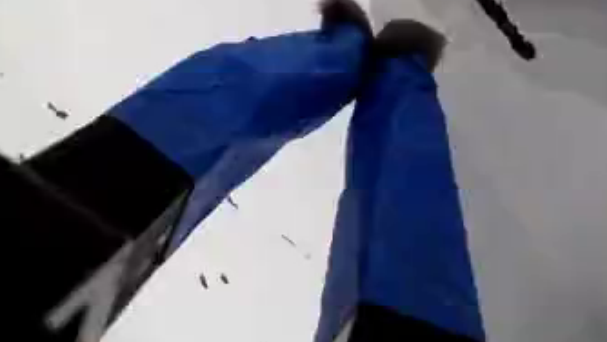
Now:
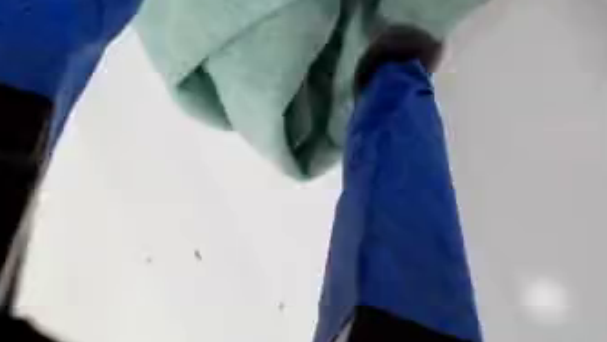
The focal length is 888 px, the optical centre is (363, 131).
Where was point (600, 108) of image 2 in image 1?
out of view
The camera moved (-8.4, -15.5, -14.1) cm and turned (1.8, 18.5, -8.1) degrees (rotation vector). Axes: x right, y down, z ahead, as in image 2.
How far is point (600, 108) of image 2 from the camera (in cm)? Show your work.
Same point in image 1: out of view, so can't triangulate
Depth by eye ≈ 24.2 cm
